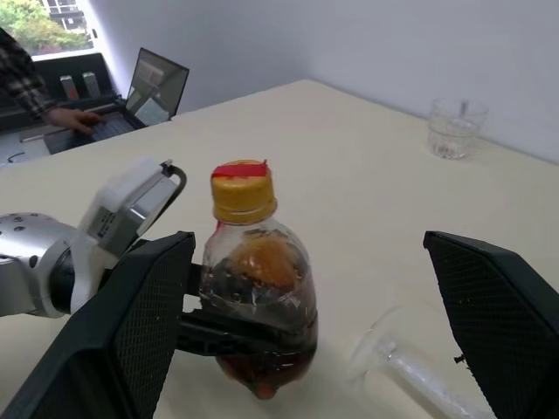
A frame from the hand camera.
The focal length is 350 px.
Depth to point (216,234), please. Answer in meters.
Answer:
Estimated at 0.172 meters.
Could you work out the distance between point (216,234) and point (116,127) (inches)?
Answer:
Estimated: 37.0 inches.
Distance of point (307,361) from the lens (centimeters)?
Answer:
Point (307,361) sits about 21.4 centimeters away.
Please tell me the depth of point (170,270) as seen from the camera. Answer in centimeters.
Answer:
The depth is 8.3 centimeters.
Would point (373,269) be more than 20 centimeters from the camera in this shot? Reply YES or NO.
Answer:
YES
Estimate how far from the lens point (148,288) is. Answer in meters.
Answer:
That's 0.070 meters.
